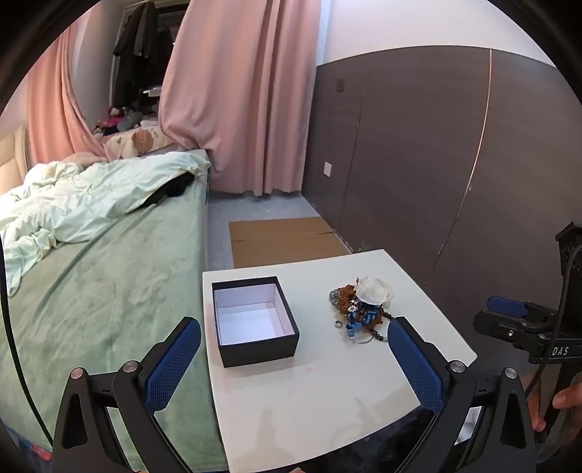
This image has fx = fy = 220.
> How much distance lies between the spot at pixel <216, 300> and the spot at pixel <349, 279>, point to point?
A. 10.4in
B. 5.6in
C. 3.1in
A
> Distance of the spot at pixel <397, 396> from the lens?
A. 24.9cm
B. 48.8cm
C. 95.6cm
A
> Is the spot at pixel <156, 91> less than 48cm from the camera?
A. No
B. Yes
A
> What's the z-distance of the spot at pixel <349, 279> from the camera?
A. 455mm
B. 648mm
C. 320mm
A
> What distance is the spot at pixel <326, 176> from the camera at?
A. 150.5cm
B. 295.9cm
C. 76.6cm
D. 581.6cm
A
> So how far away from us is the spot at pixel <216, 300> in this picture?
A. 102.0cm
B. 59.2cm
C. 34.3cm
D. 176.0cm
C
